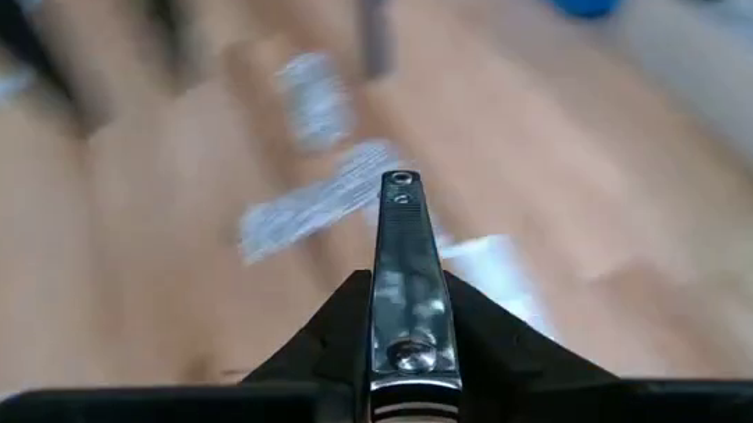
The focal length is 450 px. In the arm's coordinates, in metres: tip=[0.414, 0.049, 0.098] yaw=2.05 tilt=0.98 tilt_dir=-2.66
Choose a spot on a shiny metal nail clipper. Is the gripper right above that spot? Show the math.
Shiny metal nail clipper: at (414, 356)
Spot straight below the gripper: (405, 284)
Error right in the picture ~ -0.001 m
Error up in the picture ~ -0.026 m
Picture right, in the arm's axes = (cos(yaw), sin(yaw)) = (cos(2.05), sin(2.05)) = (-0.461, 0.887)
Picture up, in the arm's axes = (-sin(yaw), cos(yaw)) = (-0.887, -0.461)
Move = error right * picture right + error up * picture up = -0.001 * (-0.461, 0.887) + (-0.026) * (-0.887, -0.461) = (0.024, 0.011) m
Goal = tip + move = (0.414, 0.049) + (0.024, 0.011) = (0.438, 0.060) m
Distance to move = sqrt(0.024**2 + 0.011**2) = 0.026 m
Lined up (within 0.02 m)? 0.026 >= 0.02, so no
